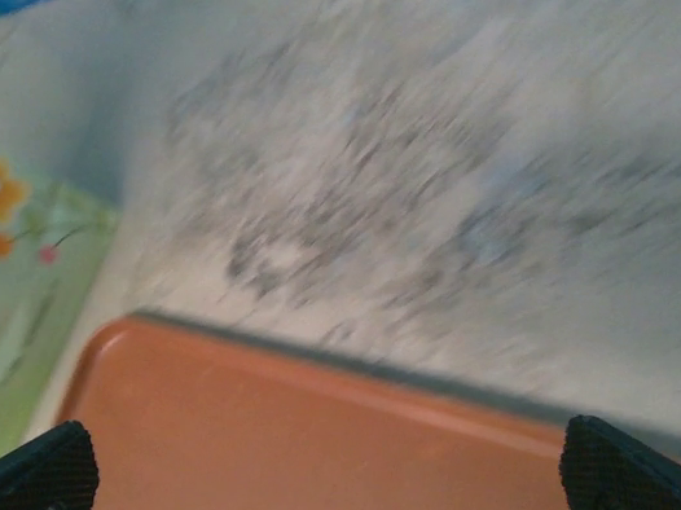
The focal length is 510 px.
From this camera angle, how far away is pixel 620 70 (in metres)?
0.256

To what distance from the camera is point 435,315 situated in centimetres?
24.9

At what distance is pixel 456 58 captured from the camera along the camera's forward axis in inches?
11.95

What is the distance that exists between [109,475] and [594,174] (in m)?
0.314

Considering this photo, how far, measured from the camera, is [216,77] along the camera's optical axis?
0.400 metres

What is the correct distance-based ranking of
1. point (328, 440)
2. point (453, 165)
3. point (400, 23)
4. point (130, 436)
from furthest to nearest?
1. point (400, 23)
2. point (130, 436)
3. point (453, 165)
4. point (328, 440)

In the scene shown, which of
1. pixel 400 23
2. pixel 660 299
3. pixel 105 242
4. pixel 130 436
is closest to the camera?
pixel 660 299

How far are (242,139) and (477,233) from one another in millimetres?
186

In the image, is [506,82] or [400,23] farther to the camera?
[400,23]

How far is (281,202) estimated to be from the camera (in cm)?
32.0

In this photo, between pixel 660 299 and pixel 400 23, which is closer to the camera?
pixel 660 299

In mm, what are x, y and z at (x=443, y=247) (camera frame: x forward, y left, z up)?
(261, -52, 3)

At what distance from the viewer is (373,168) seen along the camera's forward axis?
11.80 inches

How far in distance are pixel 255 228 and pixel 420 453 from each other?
0.169m

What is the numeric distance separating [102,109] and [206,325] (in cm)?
26.9

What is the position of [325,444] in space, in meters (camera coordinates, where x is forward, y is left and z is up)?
(0.245, 0.007, -0.093)

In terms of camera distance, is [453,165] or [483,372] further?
[453,165]

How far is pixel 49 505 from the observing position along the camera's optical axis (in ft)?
0.250

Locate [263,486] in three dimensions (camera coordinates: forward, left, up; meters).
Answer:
(0.250, 0.039, -0.117)

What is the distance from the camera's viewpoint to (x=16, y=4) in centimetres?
65.7

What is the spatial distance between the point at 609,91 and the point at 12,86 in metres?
0.605

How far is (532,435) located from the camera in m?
0.208

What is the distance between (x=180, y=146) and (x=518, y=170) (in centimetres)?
25.1
